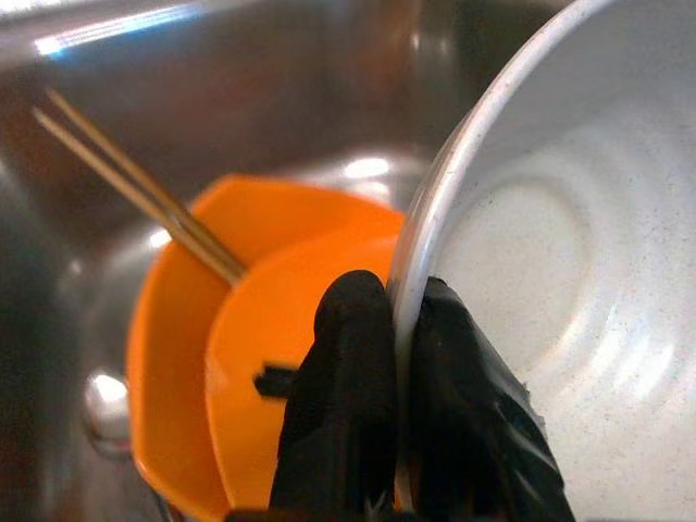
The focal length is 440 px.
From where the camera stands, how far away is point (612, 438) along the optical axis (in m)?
0.15

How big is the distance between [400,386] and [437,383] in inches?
0.52

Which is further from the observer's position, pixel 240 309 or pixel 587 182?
pixel 240 309

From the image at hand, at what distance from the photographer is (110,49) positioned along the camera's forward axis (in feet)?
0.86

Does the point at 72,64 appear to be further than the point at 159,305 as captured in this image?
Yes

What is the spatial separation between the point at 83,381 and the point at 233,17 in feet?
0.80

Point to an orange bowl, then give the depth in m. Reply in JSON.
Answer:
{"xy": [216, 325], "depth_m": 0.232}

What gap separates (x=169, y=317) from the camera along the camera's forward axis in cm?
22.0

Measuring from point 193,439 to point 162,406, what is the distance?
2.1 centimetres

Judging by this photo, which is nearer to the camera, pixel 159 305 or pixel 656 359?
pixel 656 359

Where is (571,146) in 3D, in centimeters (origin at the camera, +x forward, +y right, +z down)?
(12.4, 6.3, -3.3)

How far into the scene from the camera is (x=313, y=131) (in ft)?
1.12

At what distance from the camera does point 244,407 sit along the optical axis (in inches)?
8.45

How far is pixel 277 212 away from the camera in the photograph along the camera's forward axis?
269mm

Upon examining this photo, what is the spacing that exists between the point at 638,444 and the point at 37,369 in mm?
292

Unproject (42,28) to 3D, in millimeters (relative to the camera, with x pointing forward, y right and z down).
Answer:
(262, -186, -141)

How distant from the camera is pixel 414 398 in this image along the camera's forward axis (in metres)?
0.07

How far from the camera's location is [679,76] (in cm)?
11.5
